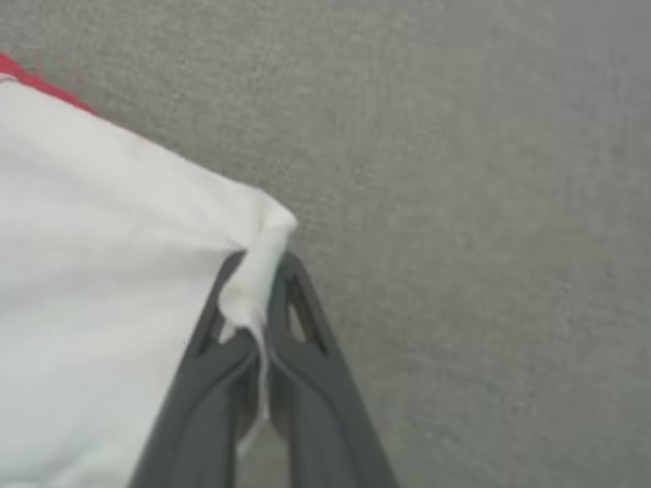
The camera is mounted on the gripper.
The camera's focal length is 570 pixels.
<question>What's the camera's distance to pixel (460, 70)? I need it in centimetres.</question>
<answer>23.6</answer>
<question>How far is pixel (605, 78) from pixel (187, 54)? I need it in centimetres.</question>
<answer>17.6</answer>
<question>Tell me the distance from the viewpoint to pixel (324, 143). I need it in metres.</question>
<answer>0.209</answer>
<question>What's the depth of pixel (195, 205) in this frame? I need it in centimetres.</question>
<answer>15.1</answer>
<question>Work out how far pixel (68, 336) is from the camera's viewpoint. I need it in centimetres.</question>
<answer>14.7</answer>
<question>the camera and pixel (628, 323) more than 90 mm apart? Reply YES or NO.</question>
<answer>YES</answer>
